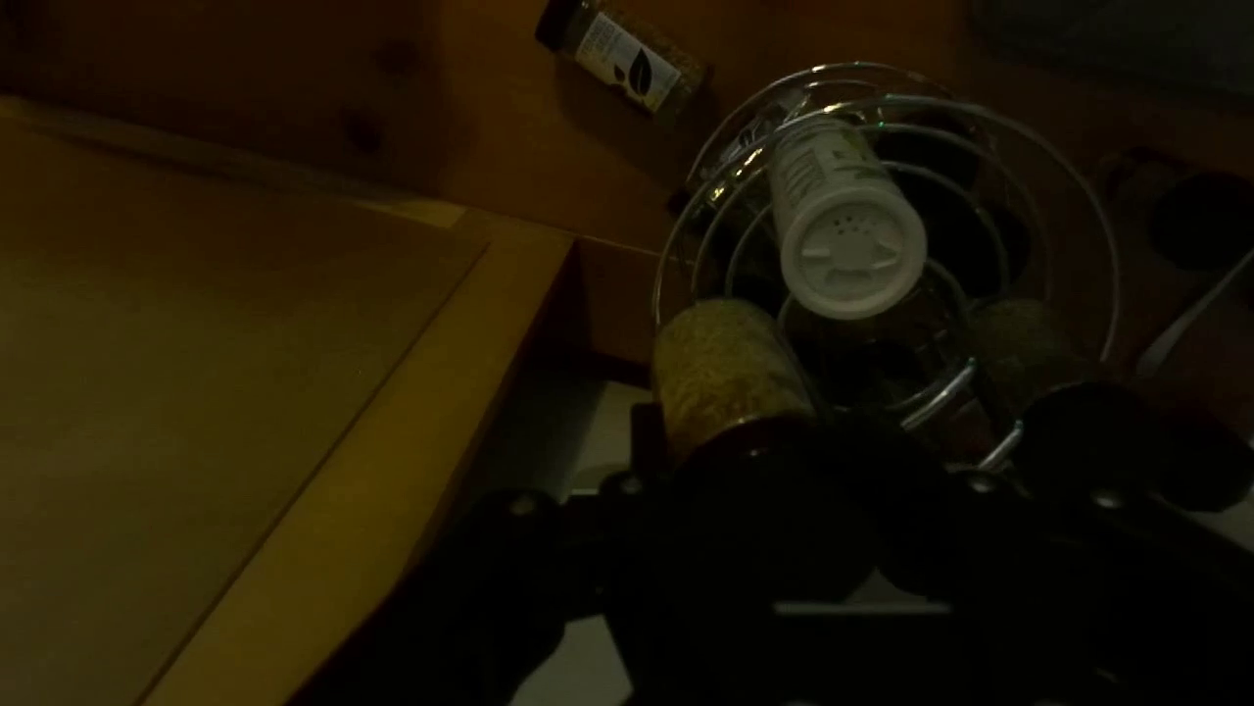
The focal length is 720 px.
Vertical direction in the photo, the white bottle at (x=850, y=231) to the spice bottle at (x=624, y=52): up.
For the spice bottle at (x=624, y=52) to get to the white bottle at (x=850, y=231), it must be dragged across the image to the right.
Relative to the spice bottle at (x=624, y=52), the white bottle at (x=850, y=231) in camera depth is closer.
